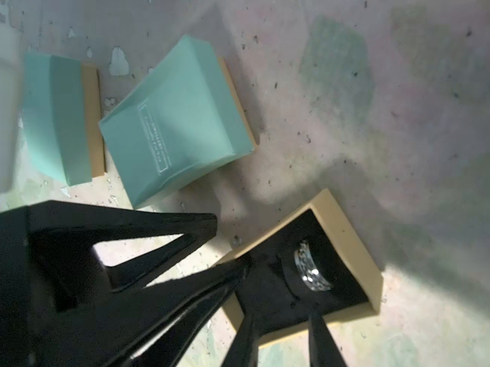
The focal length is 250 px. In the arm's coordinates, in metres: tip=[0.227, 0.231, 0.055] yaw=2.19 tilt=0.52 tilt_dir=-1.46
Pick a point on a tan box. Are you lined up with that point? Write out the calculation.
Tan box: pixel (370, 285)
Where the gripper would land: (301, 286)
Gap right in the image ≈ 0.030 m
Gap up in the image ≈ 0.011 m
Image right, in the arm's axes = (cos(yaw), sin(yaw)) = (cos(2.19), sin(2.19)) = (-0.580, 0.814)
Image up, in the arm's axes = (-sin(yaw), cos(yaw)) = (-0.814, -0.580)
Move = gap right × image right + gap up × image up = 0.030 × (-0.580, 0.814) + 0.011 × (-0.814, -0.580) = (-0.026, 0.018) m
Target = tip + move = (0.227, 0.231) + (-0.026, 0.018) = (0.201, 0.249) m
Length of the move = √((-0.026)² + 0.018²) = 0.032 m
Lined up (within 0.02 m)? 0.032 ≥ 0.02, so no
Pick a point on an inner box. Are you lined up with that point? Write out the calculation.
Inner box: pixel (274, 294)
Where the gripper would land: (301, 286)
Gap right in the image ≈ -0.014 m
Gap up in the image ≈ -0.009 m
Image right, in the arm's axes = (cos(yaw), sin(yaw)) = (cos(2.19), sin(2.19)) = (-0.580, 0.814)
Image up, in the arm's axes = (-sin(yaw), cos(yaw)) = (-0.814, -0.580)
Move = gap right × image right + gap up × image up = -0.014 × (-0.580, 0.814) + (-0.009) × (-0.814, -0.580) = (0.015, -0.006) m
Target = tip + move = (0.227, 0.231) + (0.015, -0.006) = (0.242, 0.225) m
Length of the move = √(0.015² + (-0.006)²) = 0.016 m
Lined up (within 0.02 m)? 0.016 < 0.02, so yes
